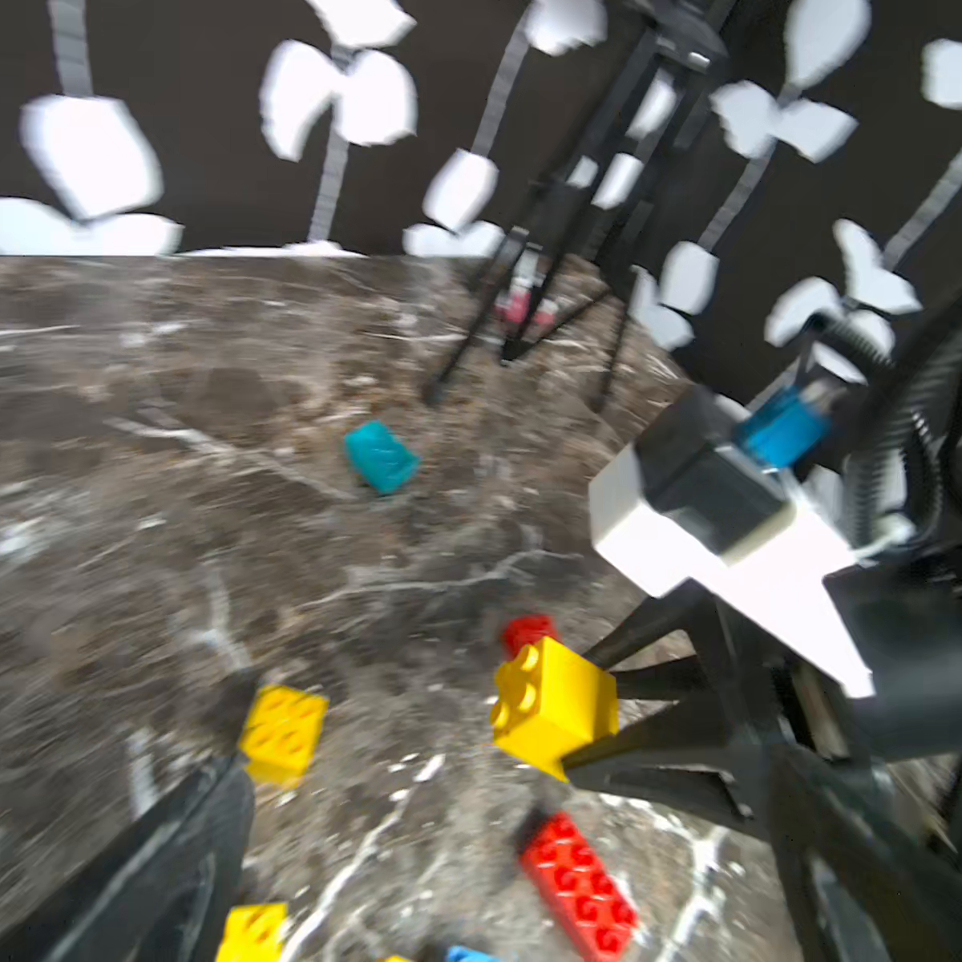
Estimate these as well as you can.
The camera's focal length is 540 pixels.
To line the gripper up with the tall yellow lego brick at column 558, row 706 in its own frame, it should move 2.2 centimetres to the right and 7.8 centimetres down.
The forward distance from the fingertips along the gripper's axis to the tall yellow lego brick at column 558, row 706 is 8.0 centimetres.
